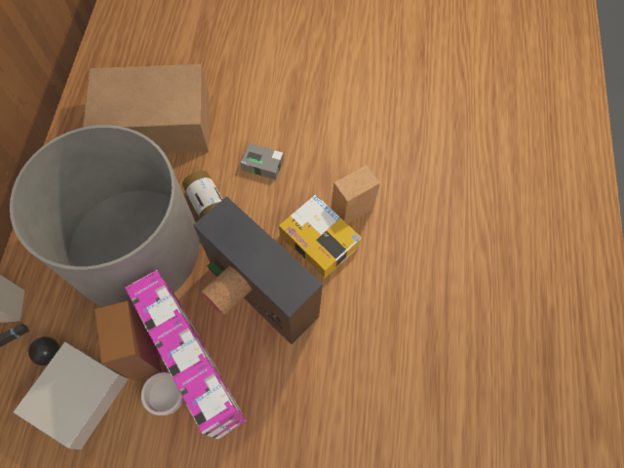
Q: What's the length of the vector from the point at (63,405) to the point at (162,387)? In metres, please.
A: 0.124 m.
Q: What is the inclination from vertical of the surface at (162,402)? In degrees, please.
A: 90°.
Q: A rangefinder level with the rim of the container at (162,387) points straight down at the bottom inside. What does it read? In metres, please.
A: 0.020 m.
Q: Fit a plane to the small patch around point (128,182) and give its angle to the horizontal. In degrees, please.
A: 90°.
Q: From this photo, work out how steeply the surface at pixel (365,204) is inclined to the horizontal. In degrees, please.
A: 90°.
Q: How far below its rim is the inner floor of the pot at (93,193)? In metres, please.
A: 0.176 m.
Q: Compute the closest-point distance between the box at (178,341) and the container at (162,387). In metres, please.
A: 0.005 m.
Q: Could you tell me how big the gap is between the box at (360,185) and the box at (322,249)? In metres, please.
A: 0.006 m.
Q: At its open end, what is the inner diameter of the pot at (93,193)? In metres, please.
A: 0.193 m.
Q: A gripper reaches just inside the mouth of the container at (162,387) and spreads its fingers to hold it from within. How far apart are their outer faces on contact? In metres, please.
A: 0.048 m.
